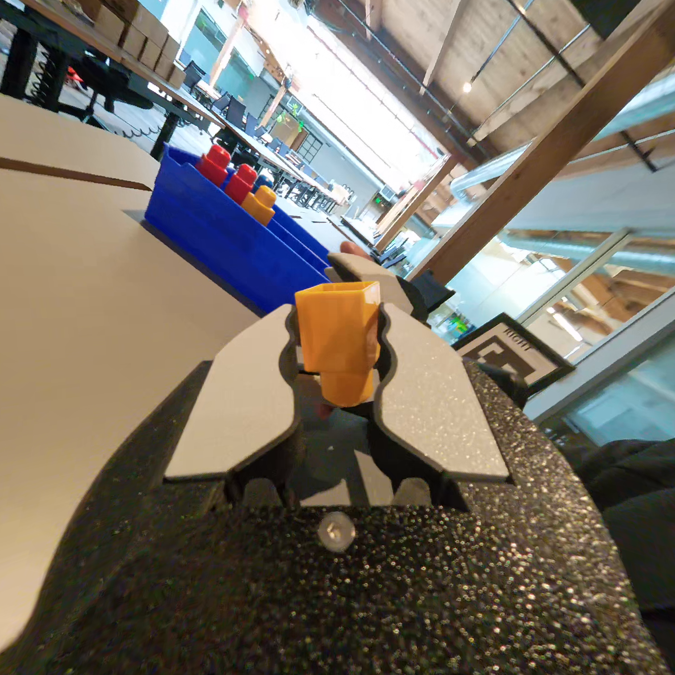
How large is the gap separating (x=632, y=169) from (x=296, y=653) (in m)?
4.550

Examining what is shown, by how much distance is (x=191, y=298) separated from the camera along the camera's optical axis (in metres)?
0.344

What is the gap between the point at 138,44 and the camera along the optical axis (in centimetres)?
186.0

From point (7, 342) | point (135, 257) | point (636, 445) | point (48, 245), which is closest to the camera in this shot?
point (7, 342)

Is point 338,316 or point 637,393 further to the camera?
point 637,393

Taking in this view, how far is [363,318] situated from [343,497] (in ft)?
0.721

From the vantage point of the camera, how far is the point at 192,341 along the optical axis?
29.1cm

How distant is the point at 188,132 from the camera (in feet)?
15.094

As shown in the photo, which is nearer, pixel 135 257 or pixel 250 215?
pixel 135 257

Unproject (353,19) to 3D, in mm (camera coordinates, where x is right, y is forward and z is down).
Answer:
(245, 4610, -5112)

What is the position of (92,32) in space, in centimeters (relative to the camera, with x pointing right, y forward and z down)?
(-127.8, 150.4, -158.6)

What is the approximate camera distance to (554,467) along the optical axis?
65 mm

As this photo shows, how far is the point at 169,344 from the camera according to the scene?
269mm

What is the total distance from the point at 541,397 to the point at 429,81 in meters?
5.084

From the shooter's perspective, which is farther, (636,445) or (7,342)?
(636,445)

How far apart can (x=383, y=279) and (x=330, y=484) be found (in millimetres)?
199

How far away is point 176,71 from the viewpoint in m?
2.201

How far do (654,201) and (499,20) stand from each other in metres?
2.567

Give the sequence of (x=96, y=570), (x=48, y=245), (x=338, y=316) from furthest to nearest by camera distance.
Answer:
(x=48, y=245) > (x=338, y=316) > (x=96, y=570)

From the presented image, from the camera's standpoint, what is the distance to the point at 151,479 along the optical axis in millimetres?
62

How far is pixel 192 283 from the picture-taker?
0.368 m

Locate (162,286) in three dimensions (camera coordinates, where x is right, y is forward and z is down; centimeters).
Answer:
(-19.3, 32.2, -5.6)

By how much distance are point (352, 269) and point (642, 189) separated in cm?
395.8
